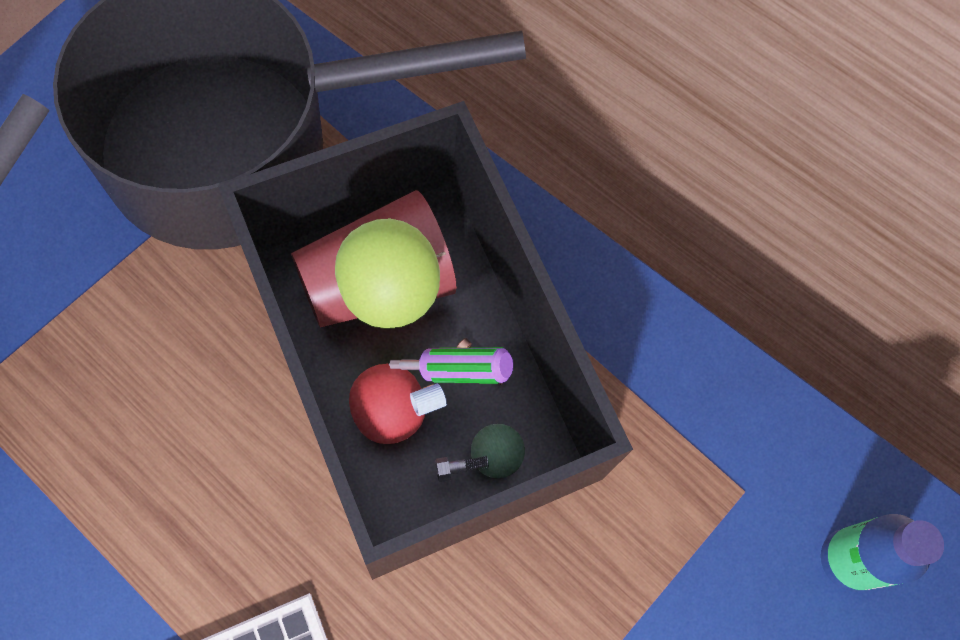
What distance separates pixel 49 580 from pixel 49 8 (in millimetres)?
1351

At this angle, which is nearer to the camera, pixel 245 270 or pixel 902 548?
pixel 902 548

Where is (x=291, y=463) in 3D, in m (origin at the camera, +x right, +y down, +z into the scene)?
(-0.151, 0.115, 0.795)

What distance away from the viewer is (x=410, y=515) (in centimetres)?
78.5

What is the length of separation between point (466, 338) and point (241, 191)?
218 millimetres

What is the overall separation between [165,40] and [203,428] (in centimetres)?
34.5

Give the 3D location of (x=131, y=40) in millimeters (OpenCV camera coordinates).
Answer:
(-297, -238, 847)

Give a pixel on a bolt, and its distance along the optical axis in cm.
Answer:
(458,466), 75.5 cm

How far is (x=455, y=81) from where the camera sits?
1143mm

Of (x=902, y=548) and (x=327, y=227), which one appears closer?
(x=902, y=548)

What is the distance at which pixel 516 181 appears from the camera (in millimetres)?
894

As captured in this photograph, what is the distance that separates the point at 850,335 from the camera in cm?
101.0

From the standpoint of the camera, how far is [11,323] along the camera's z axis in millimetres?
820

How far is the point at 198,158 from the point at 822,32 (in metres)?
0.524

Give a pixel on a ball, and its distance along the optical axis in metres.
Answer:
(499, 450), 0.764 metres

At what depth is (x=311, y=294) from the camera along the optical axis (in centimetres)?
76.3

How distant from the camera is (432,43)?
3.643 ft

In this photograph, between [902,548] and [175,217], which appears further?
[175,217]

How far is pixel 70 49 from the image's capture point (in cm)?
78.3
